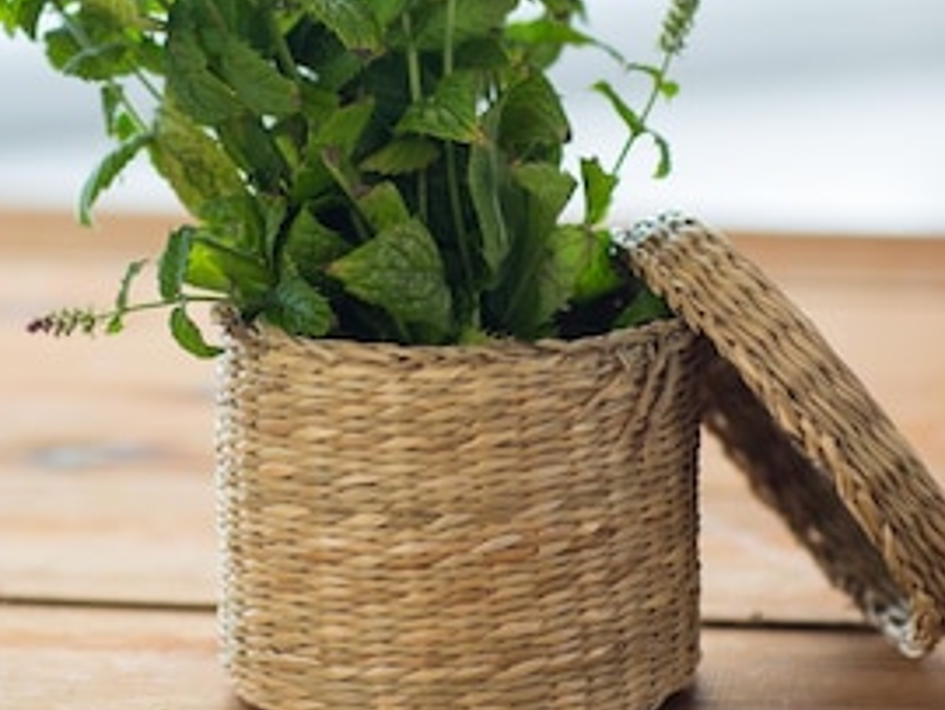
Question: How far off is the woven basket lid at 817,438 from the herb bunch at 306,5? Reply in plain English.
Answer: Roughly 14.7 cm.

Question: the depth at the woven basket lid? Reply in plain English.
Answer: Roughly 101.9 cm from the viewpoint.

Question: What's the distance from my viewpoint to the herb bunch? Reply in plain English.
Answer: It's 100.2 cm away.

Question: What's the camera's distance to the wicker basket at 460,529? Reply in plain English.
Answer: The depth is 102.2 cm.

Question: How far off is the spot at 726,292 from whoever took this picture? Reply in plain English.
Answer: The camera is 103.5 cm from the spot at 726,292.

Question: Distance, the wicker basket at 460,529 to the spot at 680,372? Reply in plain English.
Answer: Just about 6.6 cm.

